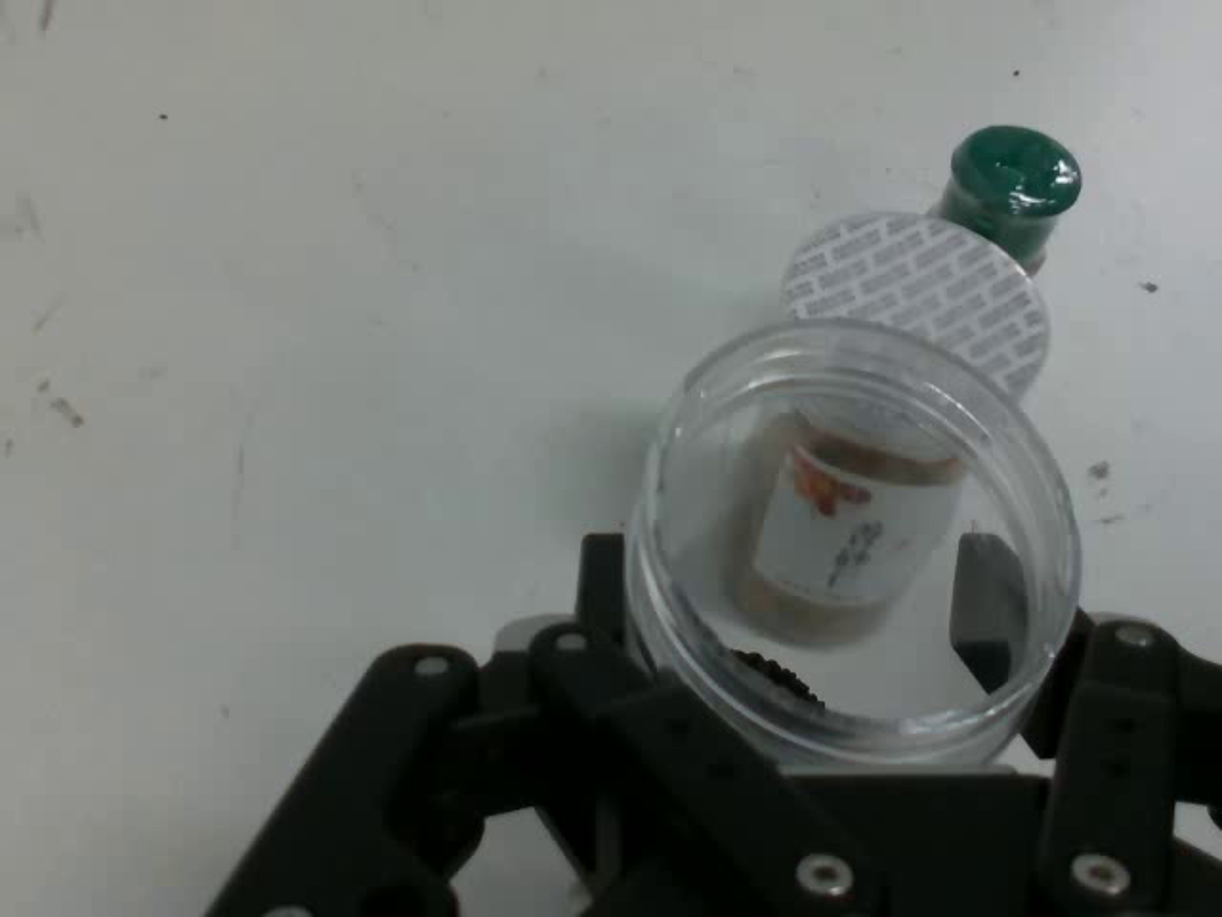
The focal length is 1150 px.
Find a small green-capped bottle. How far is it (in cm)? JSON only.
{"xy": [1012, 176], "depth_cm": 32.1}
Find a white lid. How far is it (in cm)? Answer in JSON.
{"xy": [917, 287], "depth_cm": 27.2}
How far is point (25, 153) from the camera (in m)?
0.45
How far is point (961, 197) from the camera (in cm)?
32.4
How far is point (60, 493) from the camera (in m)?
0.36
